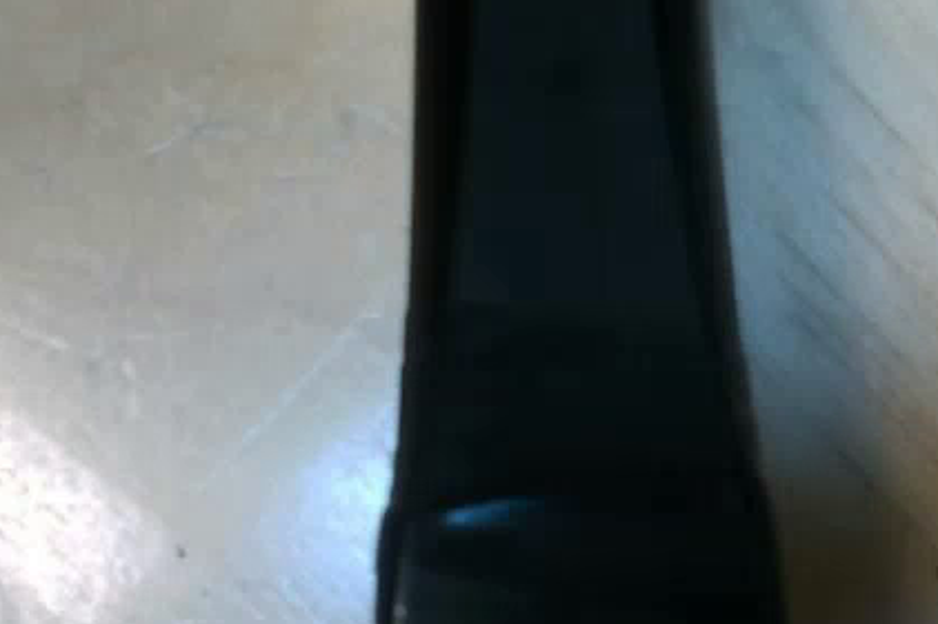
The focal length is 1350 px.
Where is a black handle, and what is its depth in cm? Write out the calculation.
Pixel: (567, 351)
Opposite edges: (407, 348), (736, 348)
Span in the image = 736 - 407 = 329 px
True span: about 2.2 cm
Distance from the camera = focal length * true span / span in the image = 1350 * 2.2 / 329 = 9.0 cm
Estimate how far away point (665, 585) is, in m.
0.085
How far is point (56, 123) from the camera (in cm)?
13.9
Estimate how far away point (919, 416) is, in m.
0.140
